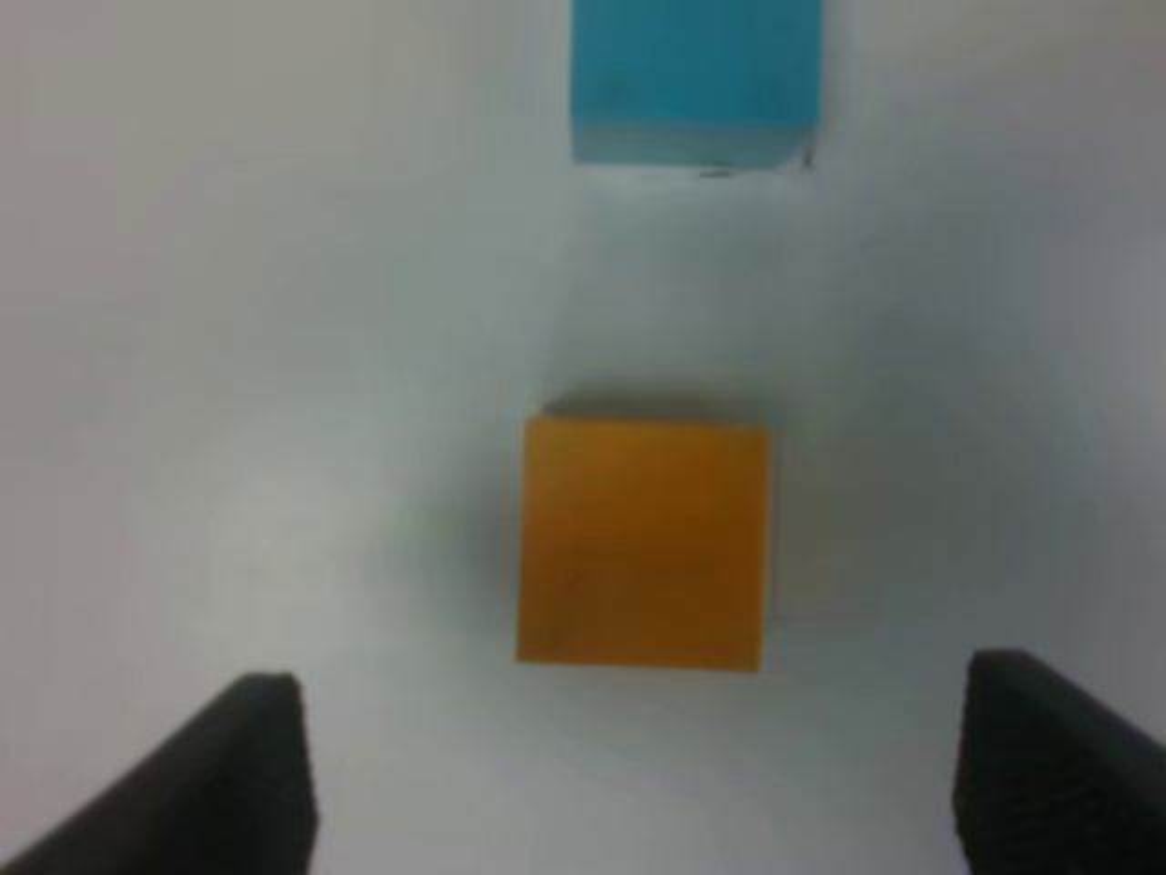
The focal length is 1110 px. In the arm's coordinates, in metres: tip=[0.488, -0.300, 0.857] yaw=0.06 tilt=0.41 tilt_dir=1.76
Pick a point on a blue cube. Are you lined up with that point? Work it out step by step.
Blue cube: at (705, 82)
Where the gripper would land: (610, 621)
Error right in the picture ≈ 0.015 m
Error up in the picture ≈ 0.088 m
Picture right, in the arm's axes = (cos(yaw), sin(yaw)) = (cos(0.06), sin(0.06)) = (0.998, 0.060)
Picture up, in the arm's axes = (-sin(yaw), cos(yaw)) = (-0.060, 0.998)
Move = error right × picture right + error up × picture up = 0.015 × (0.998, 0.060) + 0.088 × (-0.060, 0.998) = (0.010, 0.089) m
Goal = tip + move = (0.488, -0.300) + (0.010, 0.089) = (0.498, -0.211) m
Length of the move = √(0.010² + 0.089²) = 0.090 m
Lined up (within 0.02 m)? 0.090 ≥ 0.02, so no
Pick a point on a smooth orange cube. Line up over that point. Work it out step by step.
Smooth orange cube: at (645, 514)
Where the gripper would land: (610, 621)
Error right in the picture ≈ 0.005 m
Error up in the picture ≈ 0.018 m
Picture right, in the arm's axes = (cos(yaw), sin(yaw)) = (cos(0.06), sin(0.06)) = (0.998, 0.060)
Picture up, in the arm's axes = (-sin(yaw), cos(yaw)) = (-0.060, 0.998)
Move = error right × picture right + error up × picture up = 0.005 × (0.998, 0.060) + 0.018 × (-0.060, 0.998) = (0.004, 0.018) m
Goal = tip + move = (0.488, -0.300) + (0.004, 0.018) = (0.492, -0.282) m
Length of the move = √(0.004² + 0.018²) = 0.018 m
Lined up to begin with (within 0.02 m)? 0.018 < 0.02, so yes
